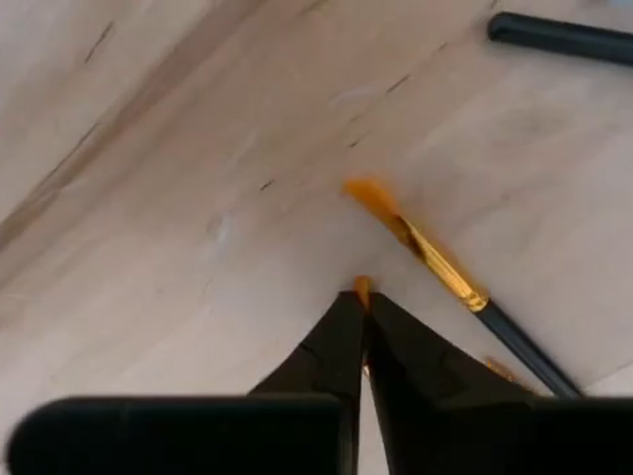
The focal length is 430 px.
depth at pixel <33, 63> (m) = 0.074
pixel <92, 20> depth value (m) = 0.071
pixel <418, 351> depth (from camera) (m) = 0.072
depth at pixel <516, 170> (m) = 0.084
lens-to-pixel <239, 118> distance (m) = 0.079
pixel <86, 66> camera depth (m) = 0.074
